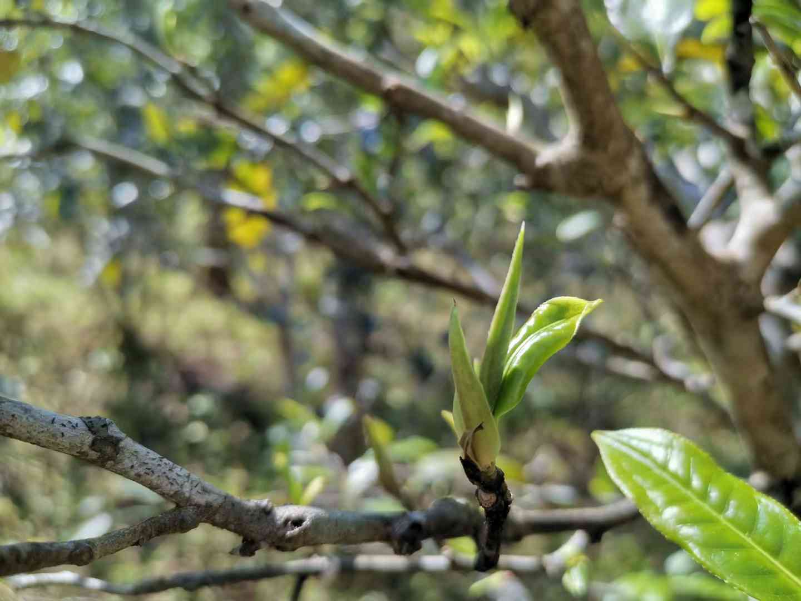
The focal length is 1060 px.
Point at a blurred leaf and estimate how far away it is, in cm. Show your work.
Pixel: (381, 453)
Edges: (369, 415), (394, 496)
Apparent size = √((394 − 369)² + (496 − 415)²) = 85 px
Actual size ≈ 2.2 cm
Distance = focal length × actual size / apparent size = 1060 × 2.2 / 85 = 27.4 cm
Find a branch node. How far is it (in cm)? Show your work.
Pixel: (492, 511)
Edges: (487, 471), (493, 567)
Apparent size = √((493 − 487)² + (567 − 471)²) = 96 px
Actual size ≈ 2.0 cm
Distance = focal length × actual size / apparent size = 1060 × 2.0 / 96 = 22.1 cm
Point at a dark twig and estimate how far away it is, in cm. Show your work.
Pixel: (289, 571)
Edges: (9, 582), (573, 551)
Apparent size = √((573 − 9)² + (582 − 551)²) = 565 px
Actual size ≈ 14.5 cm
Distance = focal length × actual size / apparent size = 1060 × 14.5 / 565 = 27.2 cm
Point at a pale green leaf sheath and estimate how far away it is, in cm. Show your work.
Pixel: (502, 325)
Edges: (489, 405), (523, 224)
Apparent size = √((523 − 489)² + (405 − 224)²) = 184 px
Actual size ≈ 3.6 cm
Distance = focal length × actual size / apparent size = 1060 × 3.6 / 184 = 20.7 cm
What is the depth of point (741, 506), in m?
0.20
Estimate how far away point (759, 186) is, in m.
0.30
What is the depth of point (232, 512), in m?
0.21
